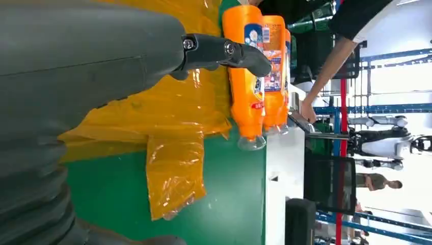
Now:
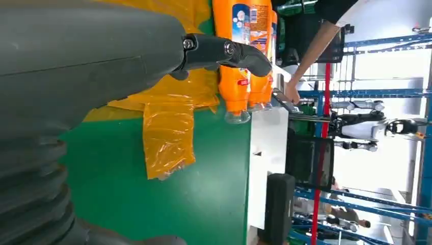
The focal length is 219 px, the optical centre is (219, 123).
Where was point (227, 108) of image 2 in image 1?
[241, 134]
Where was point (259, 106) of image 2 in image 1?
[274, 130]
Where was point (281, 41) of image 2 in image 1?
[293, 58]
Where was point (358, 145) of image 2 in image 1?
[381, 163]
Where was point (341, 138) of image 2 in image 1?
[362, 156]
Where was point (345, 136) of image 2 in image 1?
[365, 154]
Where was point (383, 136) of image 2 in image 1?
[409, 153]
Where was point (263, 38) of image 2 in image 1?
[276, 57]
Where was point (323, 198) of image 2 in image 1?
[345, 222]
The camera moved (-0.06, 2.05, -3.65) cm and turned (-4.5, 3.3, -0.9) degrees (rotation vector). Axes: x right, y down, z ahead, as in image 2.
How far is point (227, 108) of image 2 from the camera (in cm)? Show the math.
Same point in image 1: (241, 134)
Lens distortion: small
Without the rotation = (241, 134) rotated by (4.5, -3.3, 0.9) degrees = (228, 117)
Disparity in y = 117 − 108 = 9 px, too small to triangulate
Depth by eye ≈ 50.7 cm
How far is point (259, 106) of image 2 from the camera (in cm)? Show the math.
Same point in image 1: (274, 130)
Lens distortion: small
Without the rotation = (274, 130) rotated by (4.5, -3.3, 0.9) degrees = (261, 114)
Disparity in y = 114 − 106 = 8 px, too small to triangulate
Depth by eye ≈ 59.6 cm
